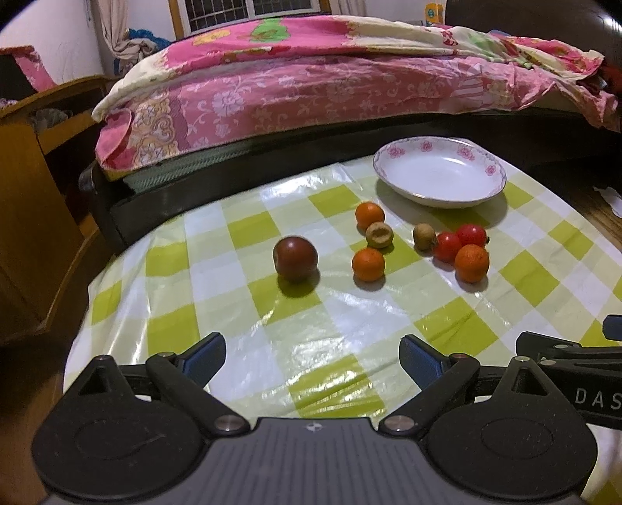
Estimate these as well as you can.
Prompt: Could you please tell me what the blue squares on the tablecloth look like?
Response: The tablecloth's squares are actually yellow-green and white, not blue.

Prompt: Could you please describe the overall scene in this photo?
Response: A table with a checkered cover stands beside a bed in a room, with several small fruit-like items and a dish on it. Black gripper parts are visible along the bottom of the picture. A wooden piece of furniture stands on the left, and part of a window shows at the top.

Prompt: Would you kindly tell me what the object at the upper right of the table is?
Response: It is a white plate or shallow bowl with pink floral decorations.

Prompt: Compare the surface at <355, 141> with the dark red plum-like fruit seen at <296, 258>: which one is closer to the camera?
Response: The dark red plum-like fruit seen at <296, 258>.

